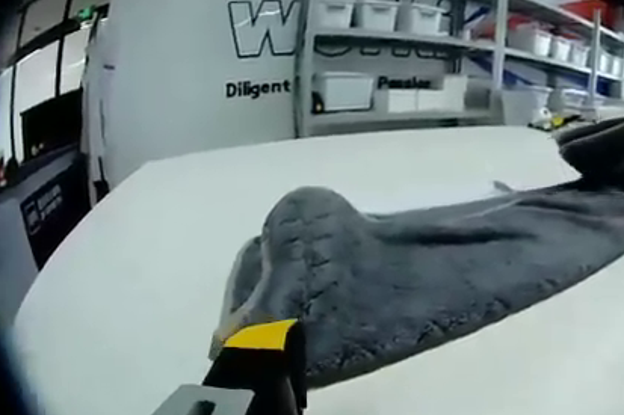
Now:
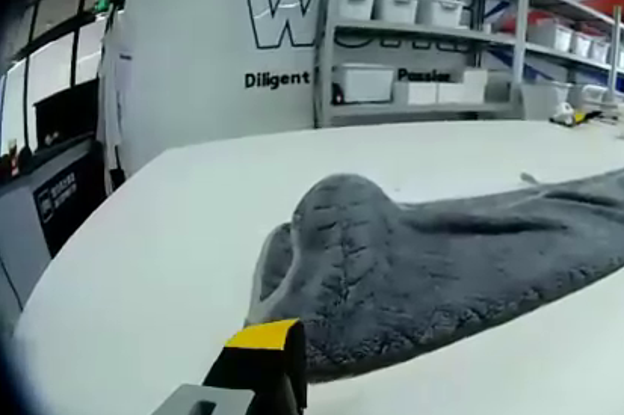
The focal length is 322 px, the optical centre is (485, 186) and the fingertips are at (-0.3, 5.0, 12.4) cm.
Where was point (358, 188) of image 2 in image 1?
[324, 201]
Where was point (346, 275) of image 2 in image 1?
[309, 288]
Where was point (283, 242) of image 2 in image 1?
[254, 255]
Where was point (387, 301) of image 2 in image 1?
[350, 314]
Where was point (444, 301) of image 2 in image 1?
[407, 313]
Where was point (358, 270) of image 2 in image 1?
[321, 284]
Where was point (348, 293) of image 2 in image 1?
[310, 307]
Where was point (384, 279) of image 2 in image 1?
[348, 292]
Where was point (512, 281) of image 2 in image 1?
[477, 292]
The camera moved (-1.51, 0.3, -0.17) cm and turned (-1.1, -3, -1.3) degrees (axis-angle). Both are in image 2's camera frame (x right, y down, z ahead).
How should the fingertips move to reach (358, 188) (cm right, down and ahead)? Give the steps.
Match in image 1: (324, 201)
Lens distortion: too large to triangulate
Depth ≈ 23.3 cm
Right of the camera ≈ -9.7 cm
Down from the camera ≈ 0.2 cm
Offset = (right, down, depth) - fingertips = (-9.7, 0.2, 23.3) - (-0.3, 5.0, 12.4) = (-9.4, -4.8, 10.9) cm
Between the fingers? no
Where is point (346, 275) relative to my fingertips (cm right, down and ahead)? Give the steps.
Match in image 1: (309, 288)
Lens distortion: too large to triangulate
Depth ≈ 16.8 cm
Right of the camera ≈ -8.0 cm
Down from the camera ≈ 5.1 cm
Offset = (right, down, depth) - fingertips = (-8.0, 5.1, 16.8) - (-0.3, 5.0, 12.4) = (-7.7, 0.1, 4.4) cm
Between the fingers? no
